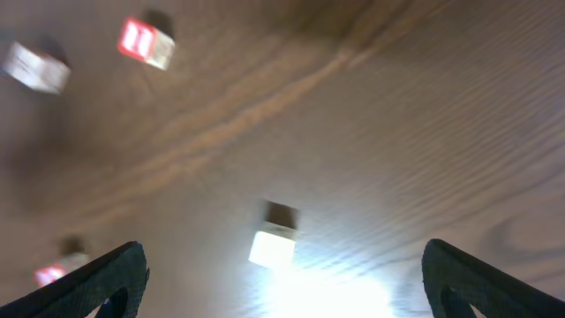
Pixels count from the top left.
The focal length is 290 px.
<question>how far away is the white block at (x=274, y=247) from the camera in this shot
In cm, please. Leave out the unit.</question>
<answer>24.2</answer>
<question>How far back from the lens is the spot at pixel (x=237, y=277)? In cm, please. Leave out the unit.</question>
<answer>28.3</answer>
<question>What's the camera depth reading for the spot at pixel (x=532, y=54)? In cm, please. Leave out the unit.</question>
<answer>22.9</answer>
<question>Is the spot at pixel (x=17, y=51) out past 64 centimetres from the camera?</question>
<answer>no</answer>
